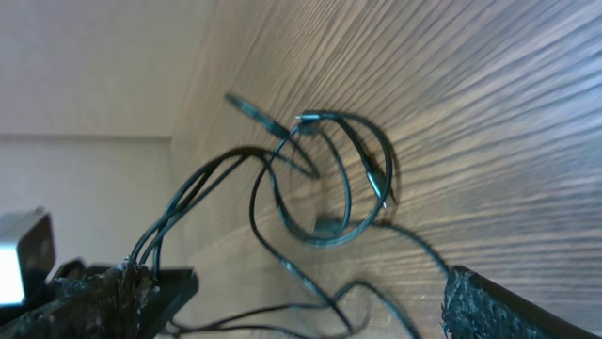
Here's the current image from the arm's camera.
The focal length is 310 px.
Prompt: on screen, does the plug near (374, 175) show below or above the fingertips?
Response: Above.

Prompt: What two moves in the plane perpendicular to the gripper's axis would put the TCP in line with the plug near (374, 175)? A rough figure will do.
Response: 0.06 meters to the right; 0.03 meters down.

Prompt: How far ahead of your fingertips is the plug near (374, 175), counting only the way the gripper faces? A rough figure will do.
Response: 0.14 meters.

